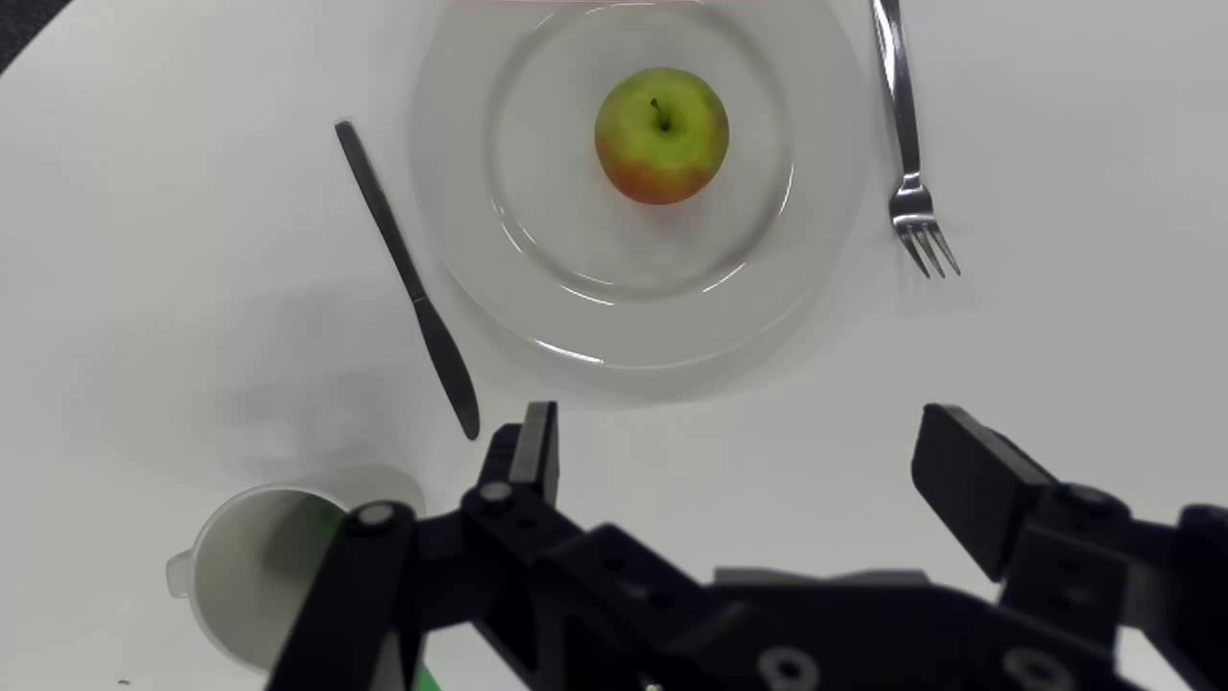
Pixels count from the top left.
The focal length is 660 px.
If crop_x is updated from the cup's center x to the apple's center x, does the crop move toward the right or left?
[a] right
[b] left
a

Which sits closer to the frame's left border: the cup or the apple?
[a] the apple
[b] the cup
b

